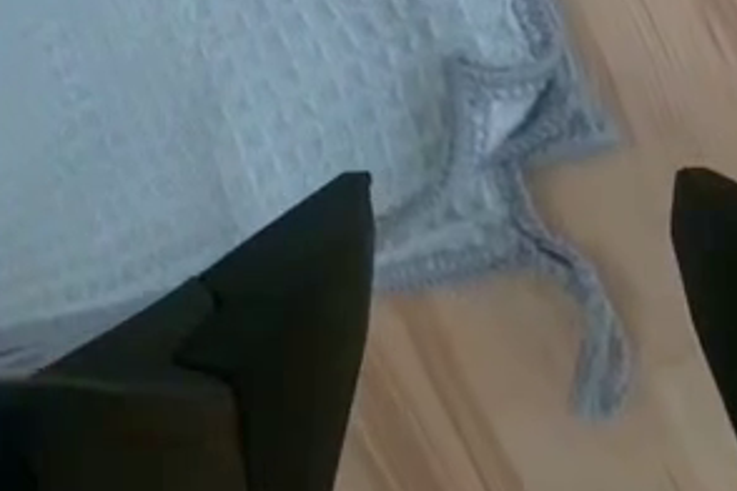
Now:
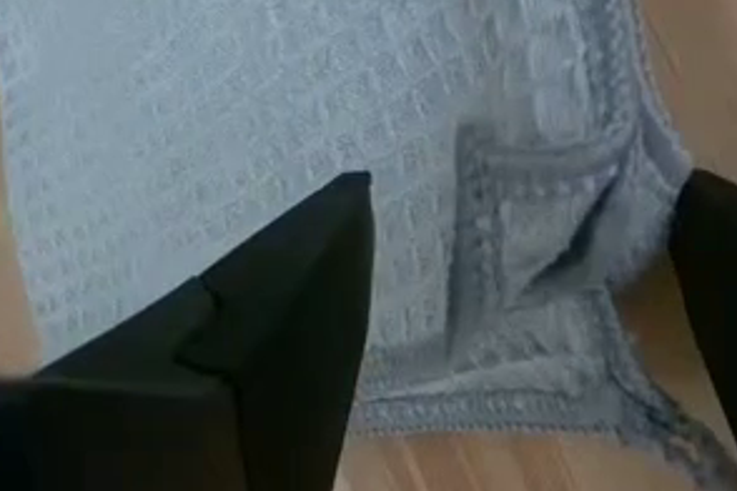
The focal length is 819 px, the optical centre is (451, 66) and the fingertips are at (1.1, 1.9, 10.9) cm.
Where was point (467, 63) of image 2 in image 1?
[373, 17]
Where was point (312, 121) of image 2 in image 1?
[226, 71]
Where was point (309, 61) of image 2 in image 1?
[221, 22]
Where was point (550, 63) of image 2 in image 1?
[483, 12]
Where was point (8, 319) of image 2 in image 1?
out of view
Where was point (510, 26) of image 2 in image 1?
out of view
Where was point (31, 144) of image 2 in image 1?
out of view
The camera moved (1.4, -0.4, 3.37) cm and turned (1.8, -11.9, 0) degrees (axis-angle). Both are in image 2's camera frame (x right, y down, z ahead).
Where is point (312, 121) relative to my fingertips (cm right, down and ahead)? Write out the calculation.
Match in image 1: (226, 71)
Lens distortion: small
Corrected for the turn = (226, 71) rotated by (-1.8, 11.9, 0) degrees = (401, 96)
Shift in x = 401 - 312 = 89 px
Pixels from centre = 401 - 451 = -50 px
Depth = (focal length · move right - pixels from centre · move ahead) / shift = (819 · 1.4 - (-50) · 3.37) / 89 = (1146.6 - (-168.5)) / 89 = 1315.1 / 89 = 14.8 cm
Right of the camera = (x - centre x) · depth / focal length = (312 - 451) · 14.8 / 819 = -2.5 cm
Down from the camera = (y - centre y) · depth / focal length = (121 - 66) · 14.8 / 819 = 1.0 cm
Offset = (right, down, depth) - fingertips = (-2.5, 1.0, 14.8) - (1.1, 1.9, 10.9) = (-3.6, -0.9, 3.9) cm
Between the fingers? no
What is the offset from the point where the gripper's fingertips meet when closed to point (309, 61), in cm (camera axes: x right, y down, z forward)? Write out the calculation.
Match in image 1: (221, 22)
Lens distortion: small
Corrected for the turn = (221, 22) rotated by (-1.8, 11.9, 0) degrees = (397, 49)
Shift in x = 397 - 309 = 88 px
Pixels from centre = 397 - 451 = -54 px
Depth = (focal length · move right - pixels from centre · move ahead) / shift = (819 · 1.4 - (-54) · 3.37) / 88 = (1146.6 - (-181.98)) / 88 = 1328.58 / 88 = 15.1 cm
Right of the camera = (x - centre x) · depth / focal length = (309 - 451) · 15.1 / 819 = -2.6 cm
Down from the camera = (y - centre y) · depth / focal length = (61 - 66) · 15.1 / 819 = -0.1 cm
Offset = (right, down, depth) - fingertips = (-2.6, -0.1, 15.1) - (1.1, 1.9, 10.9) = (-3.7, -2.0, 4.2) cm
Between the fingers? no
